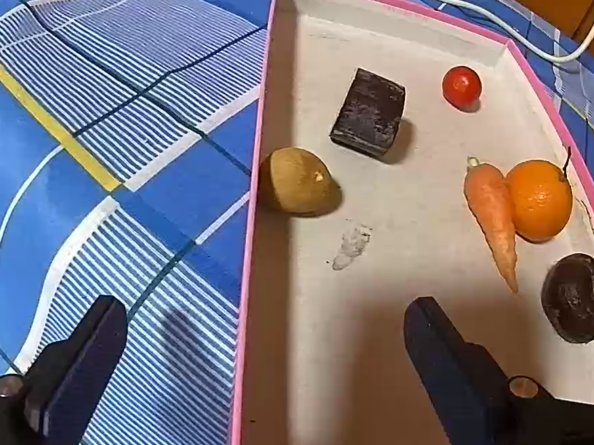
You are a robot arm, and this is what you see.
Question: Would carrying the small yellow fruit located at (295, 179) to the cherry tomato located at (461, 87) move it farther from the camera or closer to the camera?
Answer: farther

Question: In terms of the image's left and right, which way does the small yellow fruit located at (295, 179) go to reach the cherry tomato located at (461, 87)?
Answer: right

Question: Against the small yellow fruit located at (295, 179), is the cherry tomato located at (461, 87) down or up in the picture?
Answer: up

